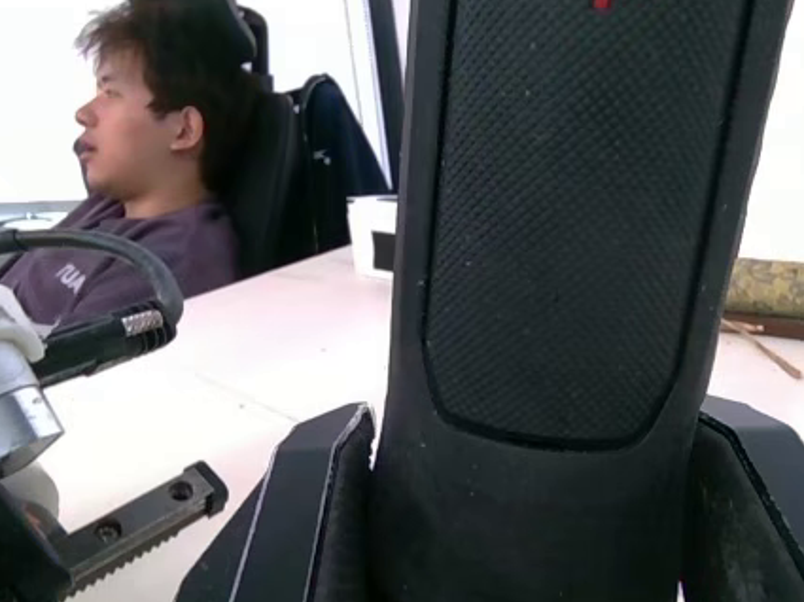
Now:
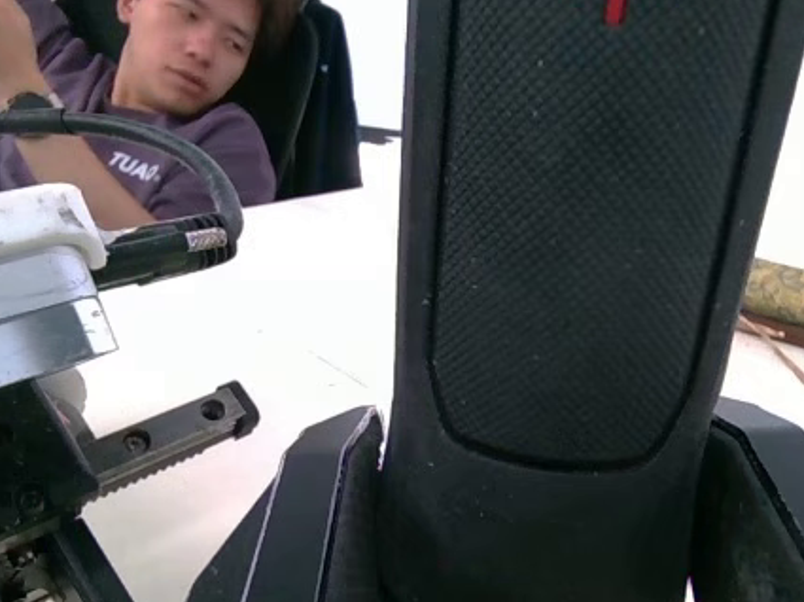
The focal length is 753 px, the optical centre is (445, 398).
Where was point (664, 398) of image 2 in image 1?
moved
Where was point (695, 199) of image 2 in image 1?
moved
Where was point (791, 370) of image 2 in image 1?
[774, 361]
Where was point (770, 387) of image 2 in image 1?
[757, 383]
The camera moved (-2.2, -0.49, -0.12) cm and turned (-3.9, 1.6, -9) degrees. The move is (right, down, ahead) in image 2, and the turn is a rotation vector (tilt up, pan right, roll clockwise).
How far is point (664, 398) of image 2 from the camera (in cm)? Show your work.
Match in image 1: it moved, so can't triangulate
Depth by eye ≈ 7.2 cm
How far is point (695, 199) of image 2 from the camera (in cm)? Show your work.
Match in image 1: it moved, so can't triangulate
Depth by eye ≈ 6.5 cm
